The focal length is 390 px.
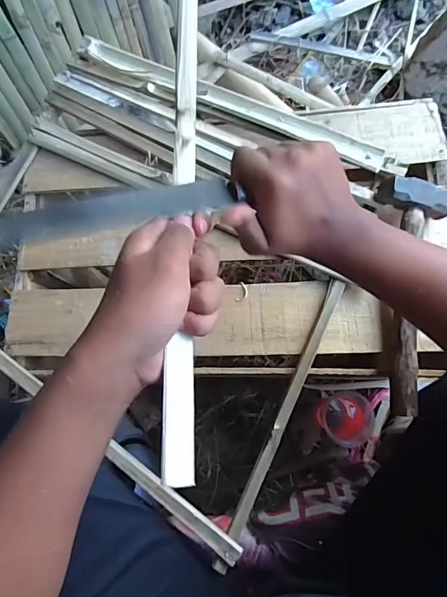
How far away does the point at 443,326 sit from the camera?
31.9cm

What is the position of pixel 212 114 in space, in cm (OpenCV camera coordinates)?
(-1.6, -26.3, 54.2)

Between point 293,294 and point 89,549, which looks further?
point 293,294

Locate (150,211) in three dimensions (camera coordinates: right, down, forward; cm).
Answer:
(-5.5, -6.6, 28.4)

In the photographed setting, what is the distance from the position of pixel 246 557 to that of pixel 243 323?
0.988 feet

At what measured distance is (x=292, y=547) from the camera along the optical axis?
52.2 cm

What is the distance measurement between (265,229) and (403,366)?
253mm

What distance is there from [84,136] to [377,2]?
2.618 ft

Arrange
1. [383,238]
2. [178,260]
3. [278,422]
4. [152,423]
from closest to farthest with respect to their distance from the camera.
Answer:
[178,260] < [383,238] < [278,422] < [152,423]

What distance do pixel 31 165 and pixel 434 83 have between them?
78.4cm

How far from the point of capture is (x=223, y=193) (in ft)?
1.011

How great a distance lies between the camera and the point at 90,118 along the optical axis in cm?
56.3

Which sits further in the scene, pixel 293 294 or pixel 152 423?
pixel 152 423

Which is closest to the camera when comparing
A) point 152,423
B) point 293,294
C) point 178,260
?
point 178,260

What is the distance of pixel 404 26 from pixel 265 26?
318 mm

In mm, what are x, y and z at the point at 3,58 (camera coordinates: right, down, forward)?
(-448, -490, 743)

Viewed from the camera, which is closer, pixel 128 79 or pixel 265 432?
pixel 128 79

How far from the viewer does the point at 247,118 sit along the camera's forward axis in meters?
0.538

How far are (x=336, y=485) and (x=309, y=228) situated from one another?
1.387 ft

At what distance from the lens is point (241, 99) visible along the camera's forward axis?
0.534 metres

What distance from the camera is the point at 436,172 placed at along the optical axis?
20.39 inches

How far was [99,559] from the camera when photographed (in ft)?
1.117

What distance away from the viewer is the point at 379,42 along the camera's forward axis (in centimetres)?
89.7
